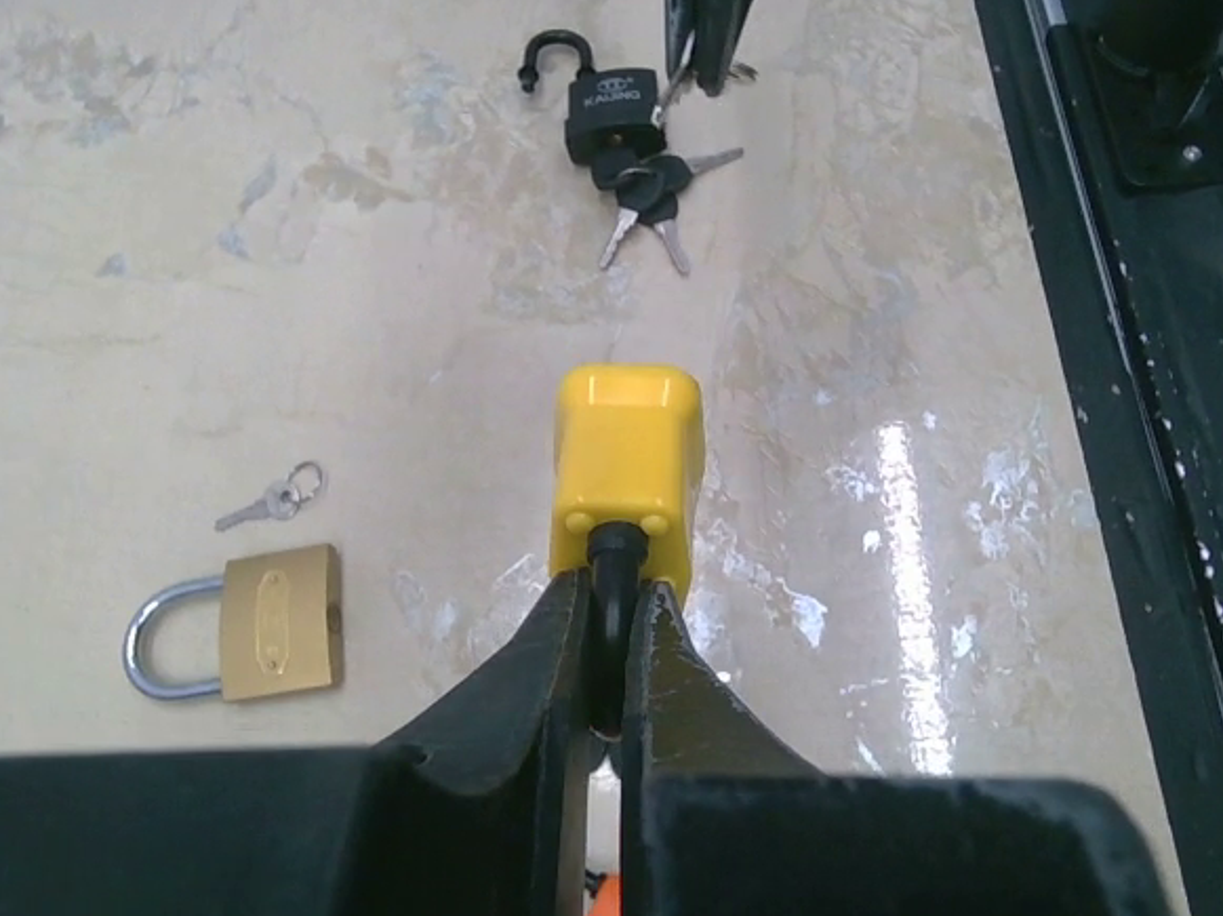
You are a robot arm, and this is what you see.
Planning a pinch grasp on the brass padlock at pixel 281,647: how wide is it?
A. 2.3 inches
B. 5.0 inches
A. 2.3 inches
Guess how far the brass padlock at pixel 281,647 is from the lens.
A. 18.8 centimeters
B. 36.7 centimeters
B. 36.7 centimeters
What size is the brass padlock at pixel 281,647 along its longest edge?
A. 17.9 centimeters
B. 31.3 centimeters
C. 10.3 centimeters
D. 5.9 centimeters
C. 10.3 centimeters
